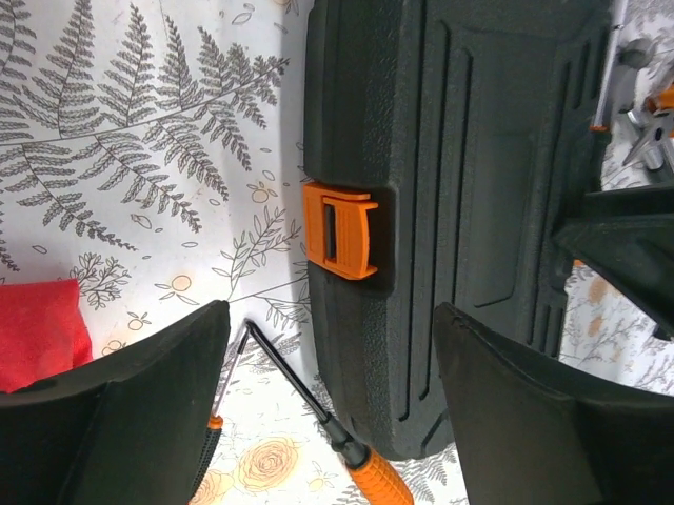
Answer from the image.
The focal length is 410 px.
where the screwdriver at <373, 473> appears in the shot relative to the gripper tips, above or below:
below
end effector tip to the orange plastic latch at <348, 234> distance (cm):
3.3
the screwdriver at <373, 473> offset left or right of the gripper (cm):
2.5 right
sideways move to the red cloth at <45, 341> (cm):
10.7 left
